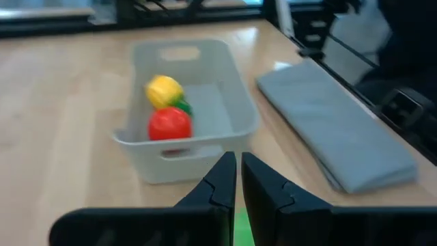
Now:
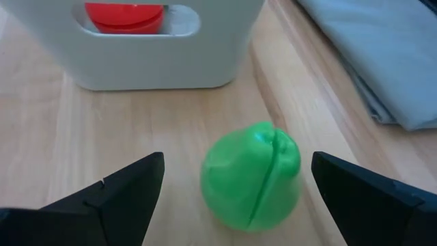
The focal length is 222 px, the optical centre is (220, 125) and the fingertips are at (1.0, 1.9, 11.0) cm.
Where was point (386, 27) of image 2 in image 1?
[333, 122]
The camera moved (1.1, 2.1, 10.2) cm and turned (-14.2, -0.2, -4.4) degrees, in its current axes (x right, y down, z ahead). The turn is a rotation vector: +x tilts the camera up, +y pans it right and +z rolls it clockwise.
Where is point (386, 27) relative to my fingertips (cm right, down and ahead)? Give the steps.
In image 1: (333, 122)
Lens distortion: small
With the camera's turn undone = (333, 122) rotated by (14.2, 0.2, 4.4) degrees = (339, 75)
Parallax in y = 75 - 27 = 48 px
Pixels from centre = 75 - 125 = -50 px
Depth = (focal length * move down - pixels from centre * move ahead) / parallax = (222 * 2.1 - (-50) * 10.2) / 48 = (466.2 - (-510)) / 48 = 976.2 / 48 = 20.3 cm
Right of the camera ~ 15.4 cm
Down from the camera ~ -9.0 cm
From the fingertips = (right, down, depth) - fingertips = (15.4, -9.0, 20.3) - (1.0, 1.9, 11.0) = (14.4, -10.9, 9.3) cm
Between the fingers? no
